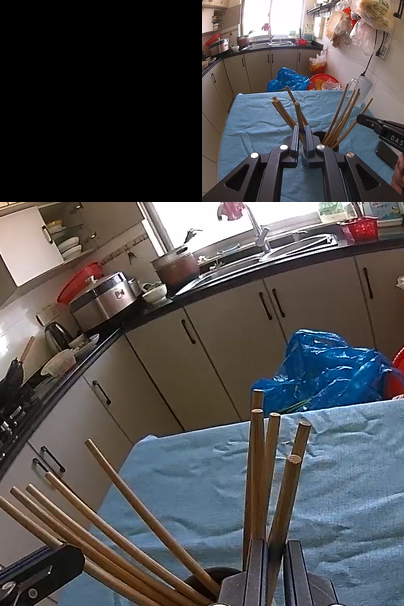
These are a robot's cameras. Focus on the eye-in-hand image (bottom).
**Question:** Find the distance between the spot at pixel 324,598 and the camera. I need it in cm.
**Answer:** 7.4 centimetres.

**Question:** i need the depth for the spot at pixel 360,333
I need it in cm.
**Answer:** About 119.9 centimetres from the camera.

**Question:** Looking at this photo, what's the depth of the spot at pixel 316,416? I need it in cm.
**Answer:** Roughly 43.0 centimetres.

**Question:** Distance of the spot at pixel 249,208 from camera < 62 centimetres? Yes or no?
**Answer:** No

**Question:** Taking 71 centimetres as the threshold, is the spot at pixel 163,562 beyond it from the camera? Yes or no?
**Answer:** No

